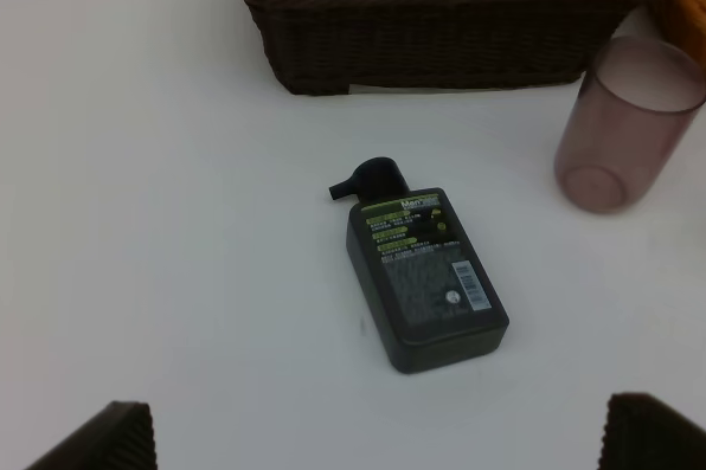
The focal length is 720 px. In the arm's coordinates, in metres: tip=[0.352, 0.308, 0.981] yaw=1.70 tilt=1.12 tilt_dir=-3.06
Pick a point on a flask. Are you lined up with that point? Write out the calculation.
Flask: pixel (423, 276)
Spot straight below the gripper: below the picture
Offset right in the picture ≈ 0.054 m
Offset up in the picture ≈ 0.188 m
Picture right, in the arm's axes = (cos(yaw), sin(yaw)) = (cos(1.70), sin(1.70)) = (-0.129, 0.992)
Picture up, in the arm's axes = (-sin(yaw), cos(yaw)) = (-0.992, -0.129)
Move = offset right × picture right + offset up × picture up = 0.054 × (-0.129, 0.992) + 0.188 × (-0.992, -0.129) = (-0.193, 0.029) m
New position = tip + move = (0.352, 0.308) + (-0.193, 0.029) = (0.159, 0.337) m
Distance to move = √((-0.193)² + 0.029²) = 0.195 m
Lined up (within 0.02 m)? 0.195 ≥ 0.02, so no
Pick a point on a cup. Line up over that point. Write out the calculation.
Cup: pixel (628, 122)
Spot straight below the gripper: below the picture
Offset right in the picture ≈ 0.165 m
Offset up in the picture ≈ 0.263 m
Picture right, in the arm's axes = (cos(yaw), sin(yaw)) = (cos(1.70), sin(1.70)) = (-0.129, 0.992)
Picture up, in the arm's axes = (-sin(yaw), cos(yaw)) = (-0.992, -0.129)
Move = offset right × picture right + offset up × picture up = 0.165 × (-0.129, 0.992) + 0.263 × (-0.992, -0.129) = (-0.282, 0.130) m
New position = tip + move = (0.352, 0.308) + (-0.282, 0.130) = (0.070, 0.438) m
Distance to move = √((-0.282)² + 0.130²) = 0.311 m
Lined up before moving (within 0.02 m)? 0.311 ≥ 0.02, so no
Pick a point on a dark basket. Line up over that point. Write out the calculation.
Dark basket: pixel (447, 42)
Spot straight below the gripper: below the picture
Offset right in the picture ≈ 0.077 m
Offset up in the picture ≈ 0.372 m
Picture right, in the arm's axes = (cos(yaw), sin(yaw)) = (cos(1.70), sin(1.70)) = (-0.129, 0.992)
Picture up, in the arm's axes = (-sin(yaw), cos(yaw)) = (-0.992, -0.129)
Move = offset right × picture right + offset up × picture up = 0.077 × (-0.129, 0.992) + 0.372 × (-0.992, -0.129) = (-0.379, 0.028) m
New position = tip + move = (0.352, 0.308) + (-0.379, 0.028) = (-0.027, 0.336) m
Distance to move = √((-0.379)² + 0.028²) = 0.380 m
Lined up before moving (within 0.02 m)? 0.380 ≥ 0.02, so no
